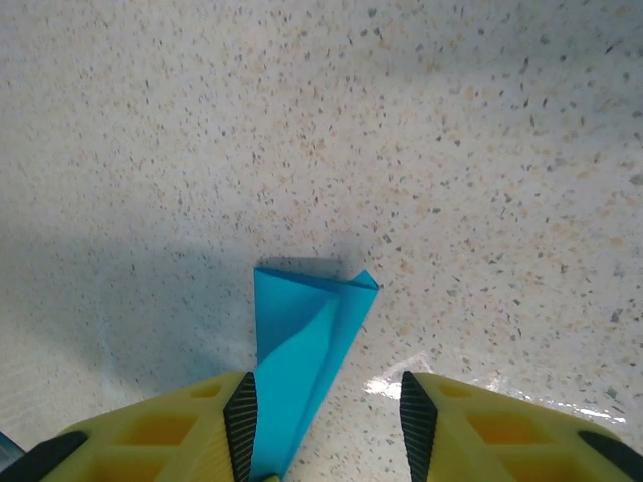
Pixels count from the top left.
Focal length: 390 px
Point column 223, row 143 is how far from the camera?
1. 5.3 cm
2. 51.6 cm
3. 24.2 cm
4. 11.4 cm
3.

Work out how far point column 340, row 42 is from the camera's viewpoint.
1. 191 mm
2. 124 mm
1.

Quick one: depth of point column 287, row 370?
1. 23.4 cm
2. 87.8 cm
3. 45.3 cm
1.

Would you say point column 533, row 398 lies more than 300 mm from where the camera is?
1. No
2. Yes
1.

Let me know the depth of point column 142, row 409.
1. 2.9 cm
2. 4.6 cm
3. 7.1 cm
3.

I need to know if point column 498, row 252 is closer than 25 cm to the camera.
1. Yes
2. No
1.

